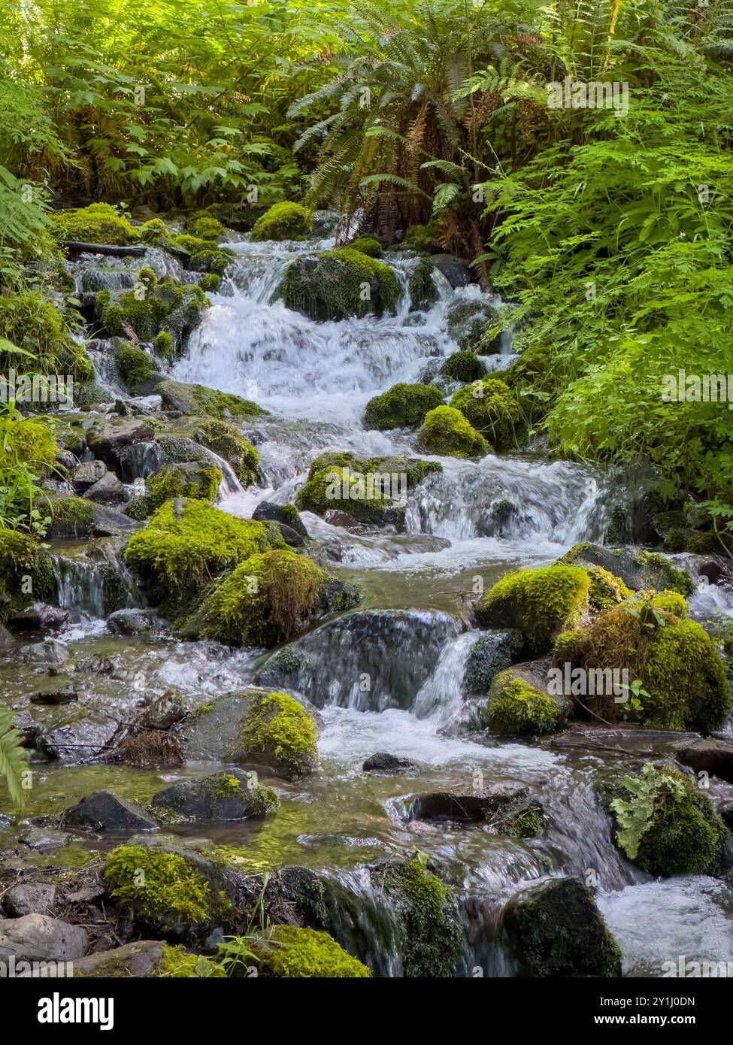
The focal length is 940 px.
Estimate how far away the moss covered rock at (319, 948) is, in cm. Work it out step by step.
Opposite edges: (259, 968), (369, 969)
Physical size: about 35.9 cm
Size in the image = sqrt((369 - 259)^2 + (969 - 968)^2) = 110 px
Depth = focal length * physical size / size in the image = 940 * 35.9 / 110 = 306.8 cm
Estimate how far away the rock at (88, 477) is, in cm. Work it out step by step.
Opposite edges: (72, 487), (103, 462)
Physical size: about 35.1 cm
Size in the image = sqrt((103 - 72)^2 + (487 - 462)^2) = 40 px
Depth = focal length * physical size / size in the image = 940 * 35.1 / 40 = 824.9 cm
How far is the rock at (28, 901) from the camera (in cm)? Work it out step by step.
Opposite edges: (0, 901), (56, 898)
Physical size: about 18.9 cm
Size in the image = sqrt((56 - 0)^2 + (901 - 898)^2) = 56 px
Depth = focal length * physical size / size in the image = 940 * 18.9 / 56 = 317.2 cm
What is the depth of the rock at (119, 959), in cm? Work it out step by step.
Opposite edges: (73, 961), (161, 961)
Physical size: about 25.9 cm
Size in the image = 161 - 73 = 88 px
Depth = focal length * physical size / size in the image = 940 * 25.9 / 88 = 276.7 cm
